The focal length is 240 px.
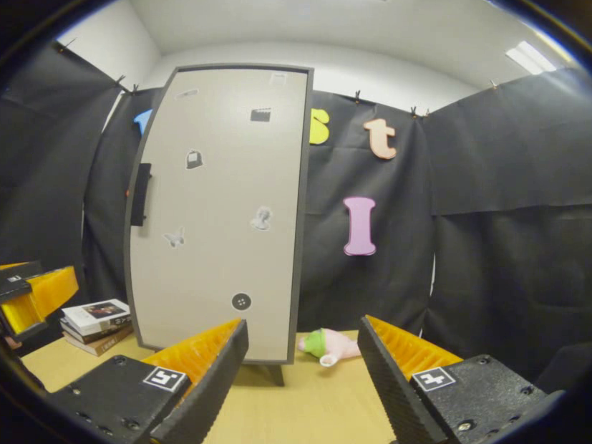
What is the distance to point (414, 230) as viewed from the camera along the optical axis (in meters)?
1.019

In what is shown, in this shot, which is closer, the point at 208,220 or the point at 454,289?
the point at 208,220

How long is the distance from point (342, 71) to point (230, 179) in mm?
1274

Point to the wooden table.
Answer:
(298, 420)

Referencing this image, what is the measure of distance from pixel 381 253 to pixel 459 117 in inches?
34.97

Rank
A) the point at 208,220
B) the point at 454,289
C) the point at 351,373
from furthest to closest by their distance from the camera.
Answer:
the point at 454,289 → the point at 351,373 → the point at 208,220

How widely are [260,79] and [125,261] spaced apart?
55.1 centimetres

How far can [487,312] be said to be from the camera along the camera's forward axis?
65.2cm

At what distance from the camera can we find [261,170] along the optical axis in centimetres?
42.6

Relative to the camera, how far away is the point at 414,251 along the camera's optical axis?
1.008 metres

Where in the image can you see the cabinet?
(220, 219)

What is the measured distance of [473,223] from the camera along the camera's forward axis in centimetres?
79.3

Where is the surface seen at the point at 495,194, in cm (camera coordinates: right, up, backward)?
(81.7, 14.2, -67.8)

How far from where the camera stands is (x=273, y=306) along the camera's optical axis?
411mm

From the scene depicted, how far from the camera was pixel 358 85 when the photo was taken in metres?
1.119

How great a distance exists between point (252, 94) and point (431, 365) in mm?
568

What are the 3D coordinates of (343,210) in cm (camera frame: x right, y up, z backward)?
(20.7, 5.6, -98.9)

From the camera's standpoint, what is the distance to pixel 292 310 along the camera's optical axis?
0.415 m

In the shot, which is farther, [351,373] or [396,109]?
[396,109]
